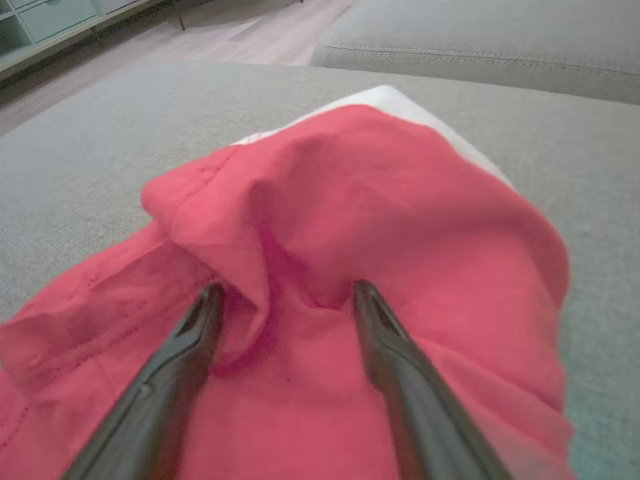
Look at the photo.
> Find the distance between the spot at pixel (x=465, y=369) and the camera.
82 millimetres
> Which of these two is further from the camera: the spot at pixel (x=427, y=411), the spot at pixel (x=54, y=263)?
The spot at pixel (x=54, y=263)
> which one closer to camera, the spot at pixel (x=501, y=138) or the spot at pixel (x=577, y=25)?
The spot at pixel (x=501, y=138)
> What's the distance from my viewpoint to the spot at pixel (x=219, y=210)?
95 millimetres
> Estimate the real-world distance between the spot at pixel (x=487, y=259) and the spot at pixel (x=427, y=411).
53 millimetres
